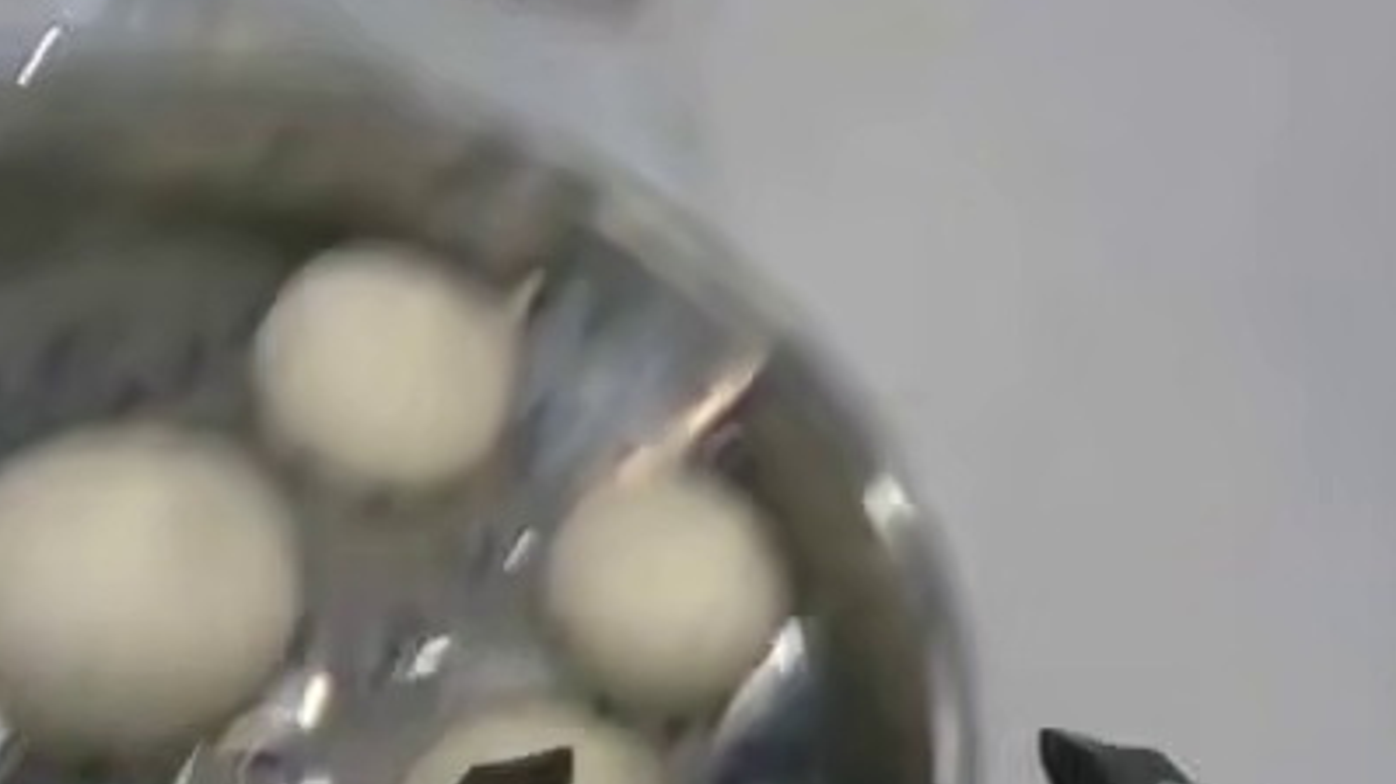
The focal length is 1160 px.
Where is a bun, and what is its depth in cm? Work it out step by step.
Position in the image: (117, 582)
Edge pixels: (7, 711), (238, 452)
Size in pixels = √((238 − 7)² + (711 − 452)²) = 347 px
True size ≈ 7.7 cm
Depth = focal length × true size / size in pixels = 1160 × 7.7 / 347 = 25.7 cm
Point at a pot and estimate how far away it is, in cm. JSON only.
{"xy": [299, 603], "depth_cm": 29.8}
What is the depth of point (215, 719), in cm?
27.5
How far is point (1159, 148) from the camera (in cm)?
54.0
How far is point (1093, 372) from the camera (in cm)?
55.9
